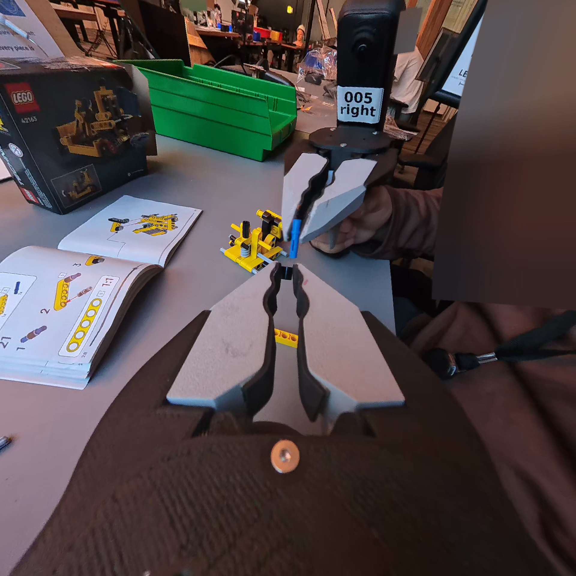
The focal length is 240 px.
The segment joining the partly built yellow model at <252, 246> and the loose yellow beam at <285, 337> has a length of 0.11 meters.
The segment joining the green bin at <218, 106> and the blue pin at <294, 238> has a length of 0.41 meters.
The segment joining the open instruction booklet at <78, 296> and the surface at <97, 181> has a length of 0.20 meters.
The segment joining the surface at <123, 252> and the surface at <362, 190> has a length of 0.23 meters.
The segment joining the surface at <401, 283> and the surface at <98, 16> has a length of 6.36 meters.
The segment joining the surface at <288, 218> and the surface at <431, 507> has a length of 0.14 meters.
